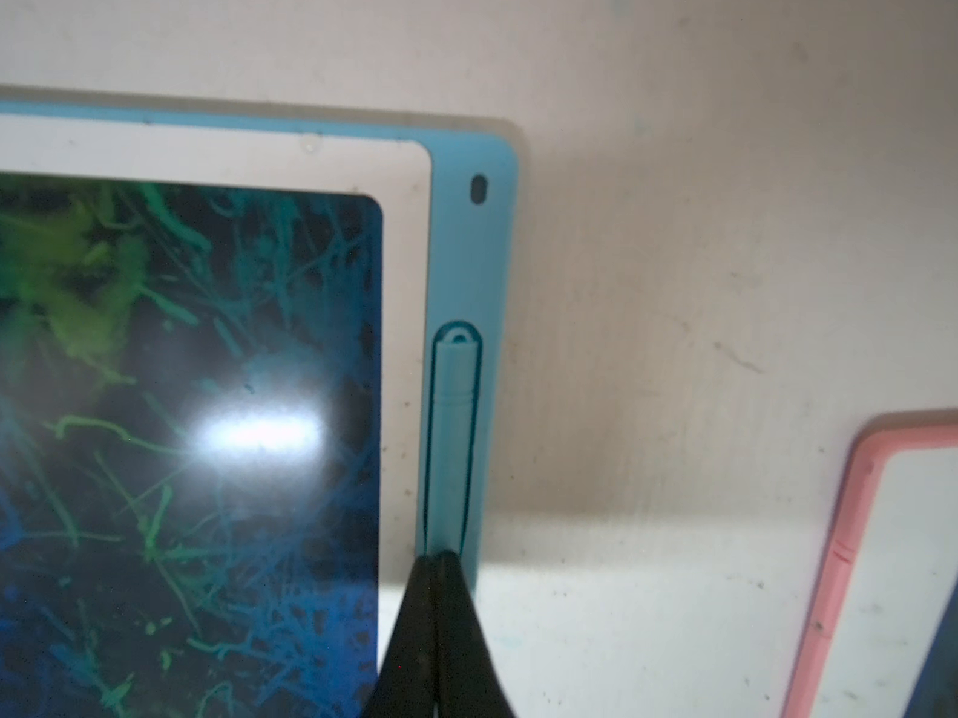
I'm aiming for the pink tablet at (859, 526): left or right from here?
right
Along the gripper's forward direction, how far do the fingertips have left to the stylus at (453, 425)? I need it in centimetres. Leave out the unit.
1.2
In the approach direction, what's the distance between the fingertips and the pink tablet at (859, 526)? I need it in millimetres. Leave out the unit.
9
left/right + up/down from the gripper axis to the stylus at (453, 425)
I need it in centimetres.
right 0.6; up 3.3
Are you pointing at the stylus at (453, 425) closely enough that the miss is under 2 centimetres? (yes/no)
no
